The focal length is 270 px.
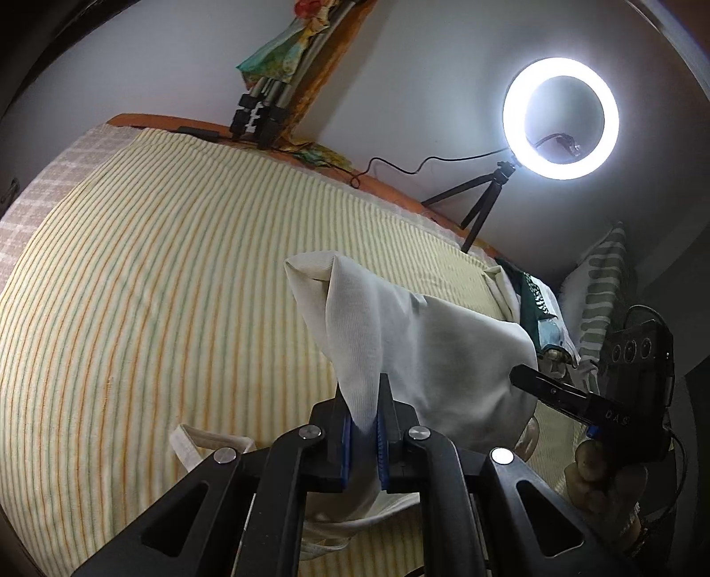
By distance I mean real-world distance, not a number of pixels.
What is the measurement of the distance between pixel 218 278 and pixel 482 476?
8.41 inches

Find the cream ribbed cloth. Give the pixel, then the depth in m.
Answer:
[444, 355], 0.166 m

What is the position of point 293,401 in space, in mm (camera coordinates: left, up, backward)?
(46, -65, -178)

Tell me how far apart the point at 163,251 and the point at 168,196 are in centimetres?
7.9

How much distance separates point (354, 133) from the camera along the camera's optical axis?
0.404 m

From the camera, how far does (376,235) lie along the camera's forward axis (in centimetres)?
35.8

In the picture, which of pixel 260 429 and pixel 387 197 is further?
pixel 387 197

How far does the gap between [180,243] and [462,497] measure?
0.254 meters

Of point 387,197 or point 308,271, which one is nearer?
point 308,271

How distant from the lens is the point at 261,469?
0.218ft

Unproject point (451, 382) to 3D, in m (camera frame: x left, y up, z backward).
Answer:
(-0.061, -0.049, -0.168)

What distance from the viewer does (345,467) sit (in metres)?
0.069

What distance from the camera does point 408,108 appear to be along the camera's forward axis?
1.199 ft

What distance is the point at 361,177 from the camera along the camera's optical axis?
45.5cm

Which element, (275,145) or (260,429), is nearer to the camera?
(260,429)

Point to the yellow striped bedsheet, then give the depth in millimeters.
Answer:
[155, 289], 165 millimeters

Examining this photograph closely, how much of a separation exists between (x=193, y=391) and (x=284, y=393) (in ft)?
0.209

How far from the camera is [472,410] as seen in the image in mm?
170

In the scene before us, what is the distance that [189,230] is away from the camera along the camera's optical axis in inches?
8.12
